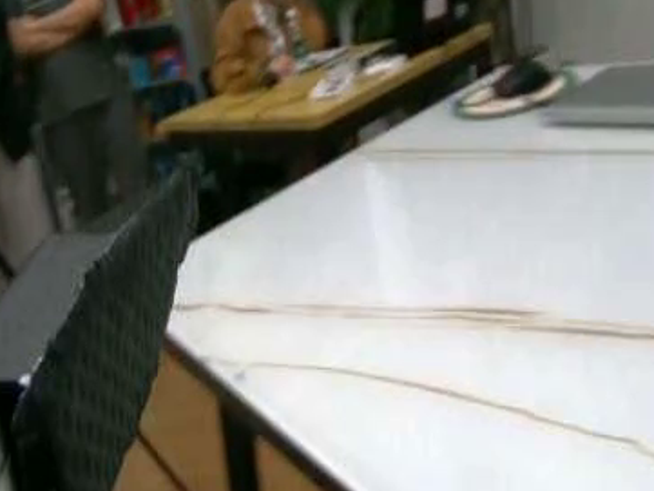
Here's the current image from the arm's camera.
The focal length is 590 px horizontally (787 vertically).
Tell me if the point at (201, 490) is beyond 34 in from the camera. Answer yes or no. yes
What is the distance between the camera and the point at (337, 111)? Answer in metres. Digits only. 1.541
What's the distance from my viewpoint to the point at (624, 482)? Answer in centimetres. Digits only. 29.0
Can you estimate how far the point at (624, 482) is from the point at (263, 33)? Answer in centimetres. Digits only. 224.7
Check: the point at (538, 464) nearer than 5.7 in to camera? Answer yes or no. no
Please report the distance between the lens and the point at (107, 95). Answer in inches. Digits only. 100.5
